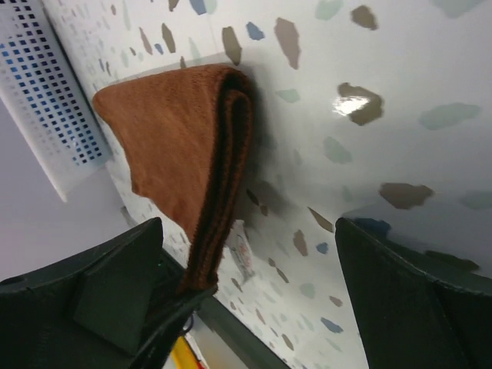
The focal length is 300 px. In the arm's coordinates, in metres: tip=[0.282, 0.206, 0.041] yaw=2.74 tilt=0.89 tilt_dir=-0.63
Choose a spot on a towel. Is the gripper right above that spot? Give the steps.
Towel: pixel (181, 122)
Going straight down, the gripper lands at: (299, 195)
Offset right in the image ≈ -0.088 m
Offset up in the image ≈ 0.016 m
Image right, in the arm's axes = (cos(yaw), sin(yaw)) = (cos(2.74), sin(2.74)) = (-0.920, 0.391)
Image up, in the arm's axes = (-sin(yaw), cos(yaw)) = (-0.391, -0.920)
Move = offset right * image right + offset up * image up = -0.088 * (-0.920, 0.391) + 0.016 * (-0.391, -0.920) = (0.075, -0.049) m
Goal = tip + move = (0.282, 0.206) + (0.075, -0.049) = (0.357, 0.157) m
Distance to move = sqrt(0.075^2 + (-0.049)^2) = 0.090 m
Lined up (within 0.02 m)? 0.090 >= 0.02, so no
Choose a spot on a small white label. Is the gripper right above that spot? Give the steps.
Small white label: pixel (236, 241)
Going straight down, the gripper lands at: (299, 195)
Offset right in the image ≈ -0.066 m
Offset up in the image ≈ -0.101 m
Image right, in the arm's axes = (cos(yaw), sin(yaw)) = (cos(2.74), sin(2.74)) = (-0.920, 0.391)
Image up, in the arm's axes = (-sin(yaw), cos(yaw)) = (-0.391, -0.920)
Move = offset right * image right + offset up * image up = -0.066 * (-0.920, 0.391) + (-0.101) * (-0.391, -0.920) = (0.100, 0.067) m
Goal = tip + move = (0.282, 0.206) + (0.100, 0.067) = (0.382, 0.273) m
Distance to move = sqrt(0.100^2 + 0.067^2) = 0.120 m
Lined up (within 0.02 m)? 0.120 >= 0.02, so no
